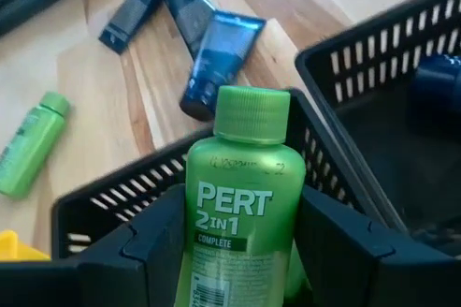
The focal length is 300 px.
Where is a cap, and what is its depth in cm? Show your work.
Pixel: (252, 108)
Opposite edges: (216, 110), (287, 119)
Apparent size = √((287 - 216)² + (119 - 110)²) = 72 px
Physical size ≈ 2.1 cm
Distance from the camera = focal length · physical size / apparent size = 300 · 2.1 / 72 = 8.8 cm
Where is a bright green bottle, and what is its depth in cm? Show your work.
Pixel: (246, 170)
Opposite edges: (186, 196), (297, 205)
Apparent size = √((297 - 186)² + (205 - 196)²) = 111 px
Physical size ≈ 3.3 cm
Distance from the camera = focal length · physical size / apparent size = 300 · 3.3 / 111 = 8.9 cm
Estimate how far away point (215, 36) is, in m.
0.24
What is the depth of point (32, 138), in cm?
25.8
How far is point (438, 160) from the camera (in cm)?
16.4
